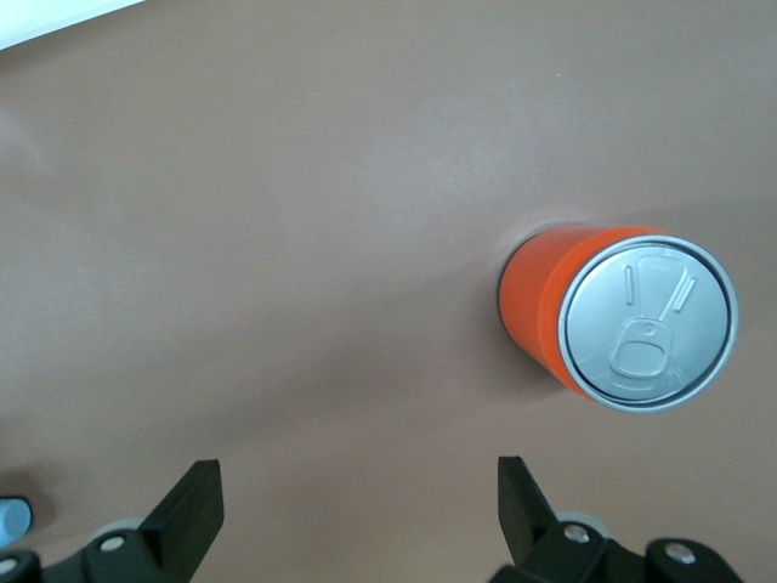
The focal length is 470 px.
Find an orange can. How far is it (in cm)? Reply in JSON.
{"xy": [627, 310], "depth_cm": 43.0}
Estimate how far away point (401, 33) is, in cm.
58.2
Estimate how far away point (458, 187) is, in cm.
61.0
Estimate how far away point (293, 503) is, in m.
0.68
